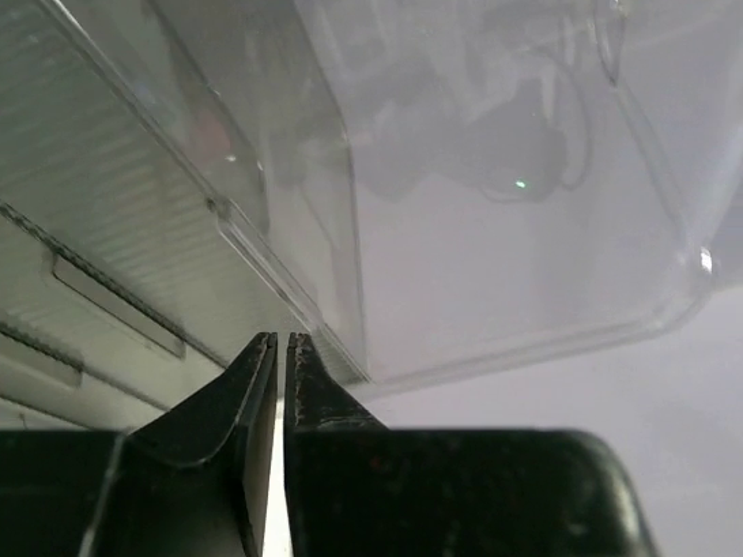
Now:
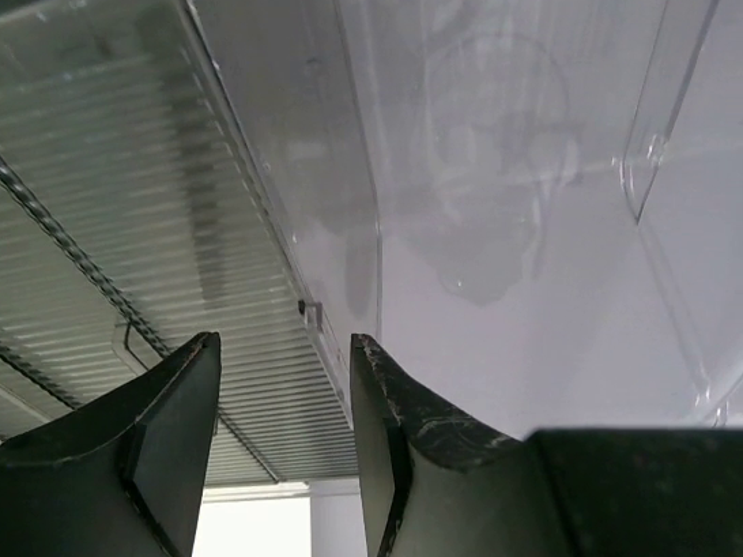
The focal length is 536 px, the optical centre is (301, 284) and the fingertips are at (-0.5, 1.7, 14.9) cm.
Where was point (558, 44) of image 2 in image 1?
out of view
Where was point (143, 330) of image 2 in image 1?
[70, 256]
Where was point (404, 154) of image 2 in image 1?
[359, 51]
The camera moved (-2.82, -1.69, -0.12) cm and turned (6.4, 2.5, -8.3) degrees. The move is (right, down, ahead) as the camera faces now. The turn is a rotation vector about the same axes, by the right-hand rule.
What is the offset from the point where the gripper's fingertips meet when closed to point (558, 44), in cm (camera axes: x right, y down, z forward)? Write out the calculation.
Match in image 1: out of view, so can't triangulate
Depth ≈ 29.2 cm
Right of the camera ≈ 14.2 cm
Down from the camera ≈ -13.2 cm
Offset = (right, down, depth) − fingertips = (14.2, -13.2, 29.2) − (-0.5, 1.7, 14.9) = (14.7, -14.9, 14.3) cm
Between the fingers? no
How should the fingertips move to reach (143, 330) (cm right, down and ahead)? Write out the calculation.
Match in image 1: (70, 256)
Lens distortion: small
With the camera's turn undone = (70, 256) rotated by (-6.4, -2.5, 8.3) degrees = (45, 280)
Parallax in x = 45 − 143 = -98 px
Pixels from centre = 45 − 301 = -256 px
Depth = (focal length × move right − pixels from centre × move ahead) / parallax = (536 × (-2.82) − (-256) × (-0.12)) / (-98) = (-1511.52 − 30.72) / (-98) = -1542.24 / (-98) = 15.7 cm
Right of the camera = (x − centre x) × depth / focal length = (143 − 301) × 15.7 / 536 = -4.6 cm
Down from the camera = (y − centre y) × depth / focal length = (330 − 284) × 15.7 / 536 = 1.3 cm
Offset = (right, down, depth) − fingertips = (-4.6, 1.3, 15.7) − (-0.5, 1.7, 14.9) = (-4.1, -0.4, 0.8) cm
Between the fingers? maybe
